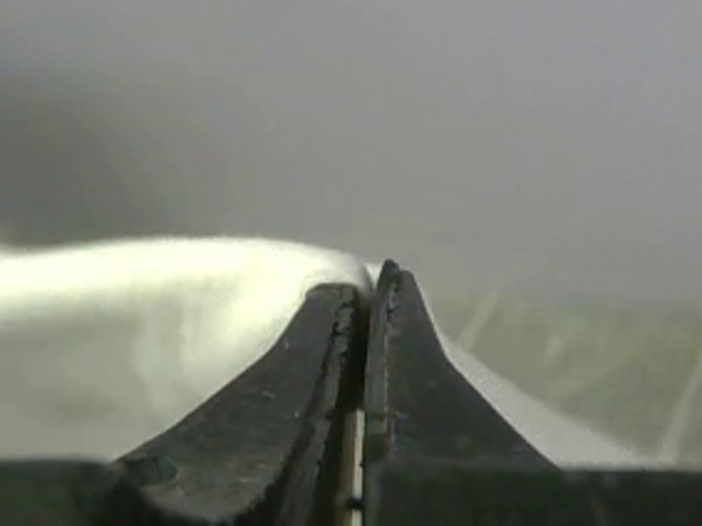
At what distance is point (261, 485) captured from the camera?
0.235 feet

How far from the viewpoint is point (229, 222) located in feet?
2.34

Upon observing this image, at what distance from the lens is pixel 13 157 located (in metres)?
0.74

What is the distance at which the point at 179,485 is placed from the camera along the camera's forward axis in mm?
73

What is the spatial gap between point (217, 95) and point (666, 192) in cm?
26.6

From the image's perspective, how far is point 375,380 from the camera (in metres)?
0.10

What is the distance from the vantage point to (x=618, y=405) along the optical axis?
1.989 ft

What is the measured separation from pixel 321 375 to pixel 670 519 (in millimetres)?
69

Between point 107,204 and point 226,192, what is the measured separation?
0.12 metres

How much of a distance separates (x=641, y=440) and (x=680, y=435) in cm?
2.4

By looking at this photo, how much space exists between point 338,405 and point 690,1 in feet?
1.18

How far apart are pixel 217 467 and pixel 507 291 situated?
1.968 ft

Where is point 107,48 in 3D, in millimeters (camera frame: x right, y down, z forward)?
(-145, -128, 580)

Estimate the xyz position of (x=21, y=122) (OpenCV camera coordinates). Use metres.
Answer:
(-0.232, -0.099, 0.693)

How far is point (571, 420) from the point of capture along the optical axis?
2.001 feet

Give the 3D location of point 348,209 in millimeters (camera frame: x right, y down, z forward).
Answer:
(-1, -36, 646)

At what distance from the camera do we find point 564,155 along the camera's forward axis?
0.52m

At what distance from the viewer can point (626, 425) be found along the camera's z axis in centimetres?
59.8
